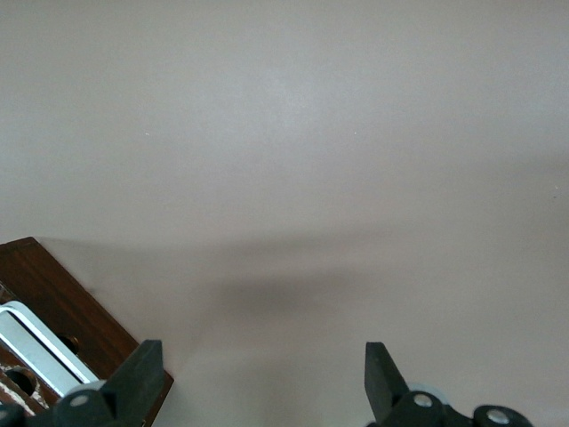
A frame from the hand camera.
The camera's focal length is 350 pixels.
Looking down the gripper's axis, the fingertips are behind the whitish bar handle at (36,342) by 26 centimetres.
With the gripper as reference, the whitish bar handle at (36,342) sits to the left.
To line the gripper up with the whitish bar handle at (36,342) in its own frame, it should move 31 centimetres left and 15 centimetres down.
